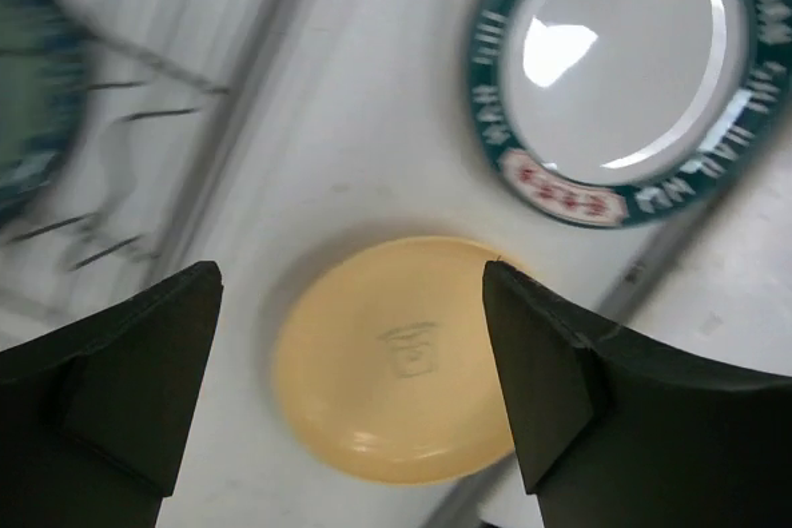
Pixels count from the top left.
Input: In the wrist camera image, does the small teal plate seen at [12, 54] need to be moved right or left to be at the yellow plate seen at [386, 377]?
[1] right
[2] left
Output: [1]
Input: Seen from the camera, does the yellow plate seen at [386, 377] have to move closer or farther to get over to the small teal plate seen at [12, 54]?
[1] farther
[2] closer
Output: [2]
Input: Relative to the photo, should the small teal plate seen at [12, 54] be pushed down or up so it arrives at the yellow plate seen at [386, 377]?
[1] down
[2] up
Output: [1]
